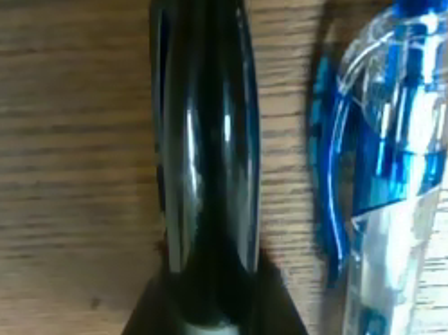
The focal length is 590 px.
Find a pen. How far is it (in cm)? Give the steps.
Pixel: (385, 99)
Edge pixels: (312, 153), (442, 170)
Size in the image = √((442 − 312)² + (170 − 153)²) = 131 px
True size ≈ 1.8 cm
Distance = focal length × true size / size in the image = 590 × 1.8 / 131 = 8.1 cm
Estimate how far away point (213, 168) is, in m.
0.075
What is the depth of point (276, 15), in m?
0.078
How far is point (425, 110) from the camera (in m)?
0.073
